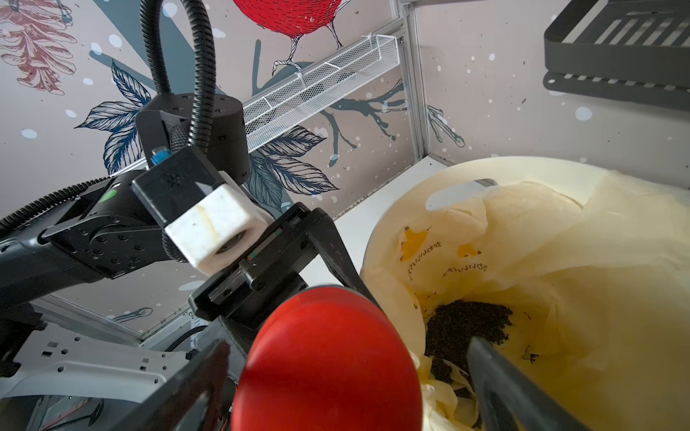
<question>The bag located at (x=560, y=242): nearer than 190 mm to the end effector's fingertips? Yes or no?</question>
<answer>no</answer>
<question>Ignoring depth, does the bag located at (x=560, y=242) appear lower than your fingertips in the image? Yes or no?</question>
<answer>no</answer>
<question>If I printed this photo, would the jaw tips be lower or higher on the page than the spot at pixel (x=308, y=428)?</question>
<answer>higher</answer>
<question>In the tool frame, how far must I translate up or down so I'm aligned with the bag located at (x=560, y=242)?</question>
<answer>62 mm down</answer>
